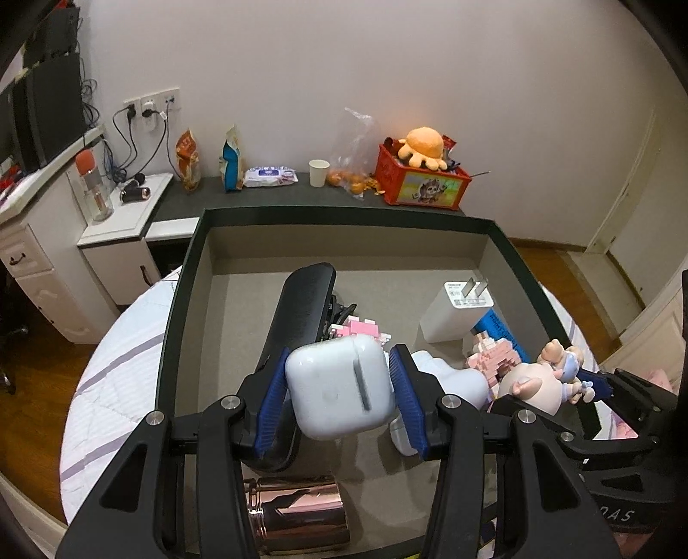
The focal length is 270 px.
Taking depth into account, what's the distance between the box at x=238, y=315 and pixel x=196, y=280? A rough figure will do.
Answer: Estimated: 43 mm.
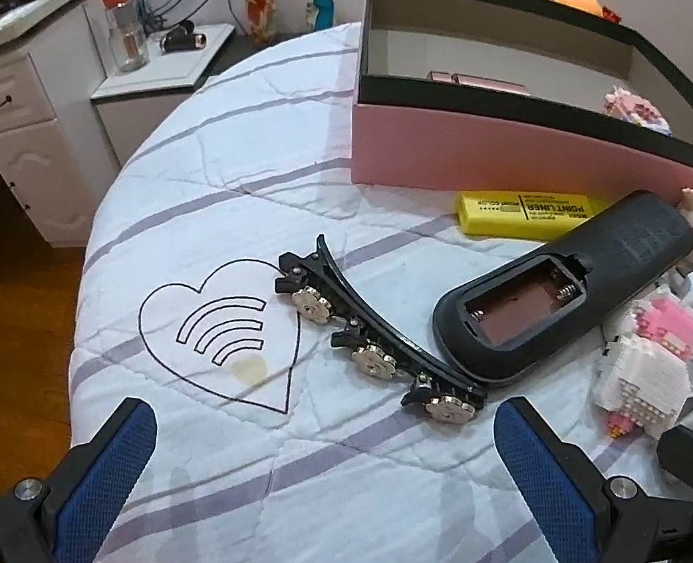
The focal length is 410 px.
Taking depth into account, what's the distance between pixel x=22, y=166 and the pink box at x=465, y=152? A rough figure will do.
Answer: Estimated: 1101 mm.
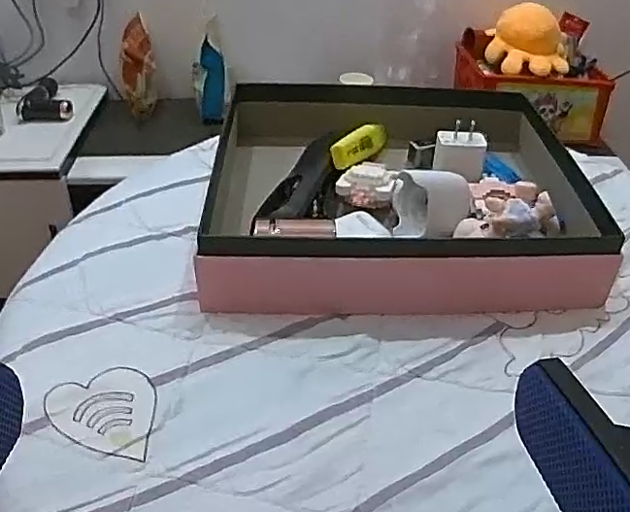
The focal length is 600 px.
Taking depth into account, what's the distance between the striped white cloth at x=327, y=486 and the black handle at x=300, y=185? A rough figure will do.
Answer: Estimated: 232 mm.
